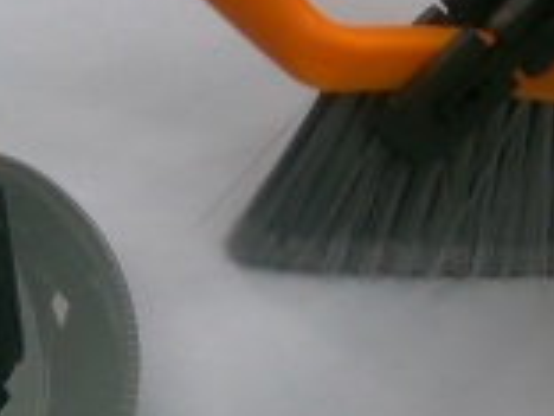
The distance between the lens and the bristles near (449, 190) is 240 millimeters.
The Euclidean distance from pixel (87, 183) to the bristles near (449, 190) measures 121 millimeters.
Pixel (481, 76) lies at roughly 203 millimeters from the camera.
